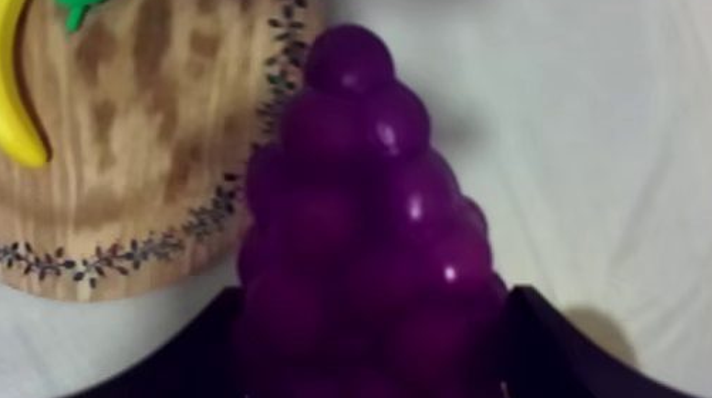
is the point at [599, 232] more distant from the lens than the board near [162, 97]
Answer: yes
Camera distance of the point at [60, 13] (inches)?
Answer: approx. 11.4 inches
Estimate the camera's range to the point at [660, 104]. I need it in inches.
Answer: approx. 13.7 inches
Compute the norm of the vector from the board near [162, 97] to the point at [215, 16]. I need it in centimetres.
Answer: approx. 5.6 centimetres
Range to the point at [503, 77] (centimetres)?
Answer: approx. 33.0 centimetres
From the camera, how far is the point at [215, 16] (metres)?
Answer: approx. 0.300 metres
